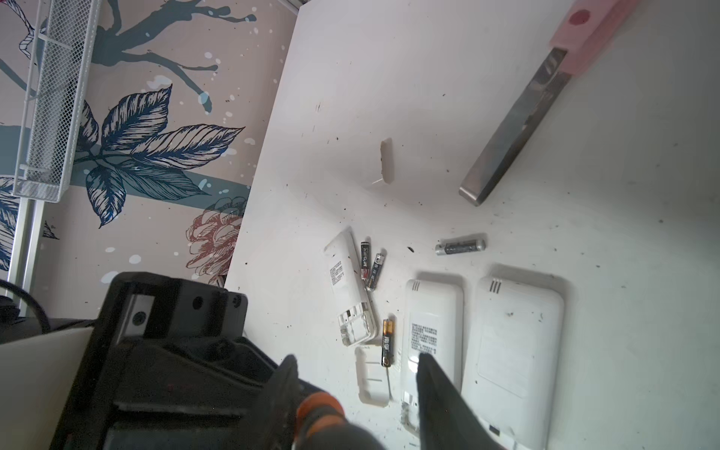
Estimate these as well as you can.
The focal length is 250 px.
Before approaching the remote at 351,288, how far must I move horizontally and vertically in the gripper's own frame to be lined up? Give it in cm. The gripper should go 0.7 centimeters to the left and 11.7 centimeters down.
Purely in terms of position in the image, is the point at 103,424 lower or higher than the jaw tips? In the image, the point at 103,424 appears lower than the jaw tips.
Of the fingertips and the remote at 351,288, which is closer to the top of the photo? The remote at 351,288 is nearer the top of the photo than the fingertips.
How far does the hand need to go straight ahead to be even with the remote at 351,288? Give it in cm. 17.6 centimeters more.
